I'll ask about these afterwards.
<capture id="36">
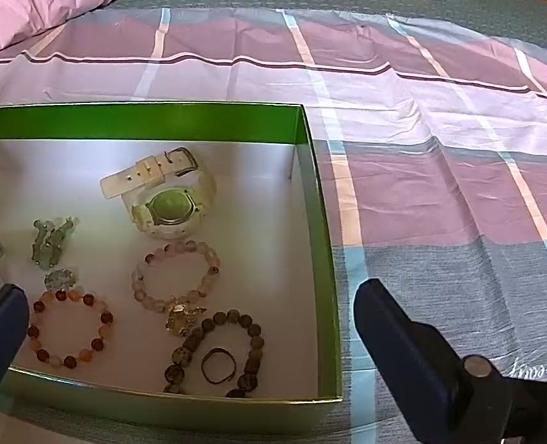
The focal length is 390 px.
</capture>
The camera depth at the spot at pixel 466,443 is 2.3 inches.
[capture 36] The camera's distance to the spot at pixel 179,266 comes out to 10.3 inches.
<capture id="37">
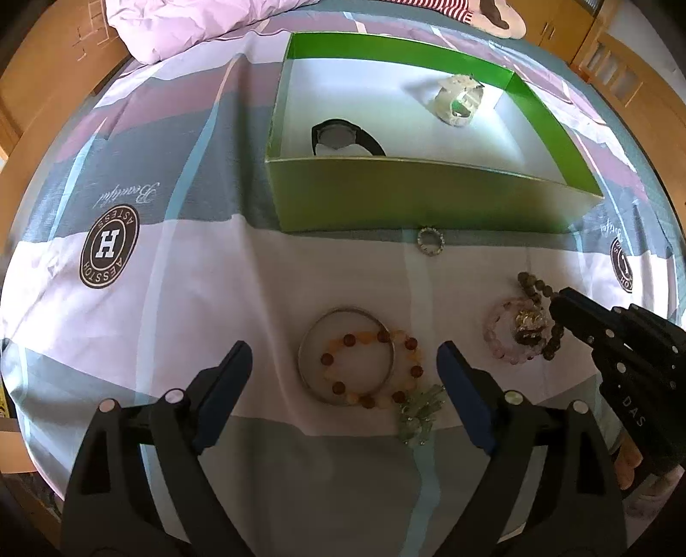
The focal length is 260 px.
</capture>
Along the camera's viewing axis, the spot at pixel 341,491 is 4.8 inches out.
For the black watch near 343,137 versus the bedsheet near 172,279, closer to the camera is the bedsheet.
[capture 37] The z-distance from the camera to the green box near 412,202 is 6.1 inches.
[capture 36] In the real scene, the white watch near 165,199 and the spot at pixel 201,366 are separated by 4.8 inches, point to point.
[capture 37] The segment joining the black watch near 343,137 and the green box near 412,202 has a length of 3.5 inches.
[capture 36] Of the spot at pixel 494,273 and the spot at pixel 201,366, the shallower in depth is the spot at pixel 201,366.
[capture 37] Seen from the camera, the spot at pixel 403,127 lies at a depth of 9.1 inches.
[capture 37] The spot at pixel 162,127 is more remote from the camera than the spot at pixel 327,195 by 2.8 inches.
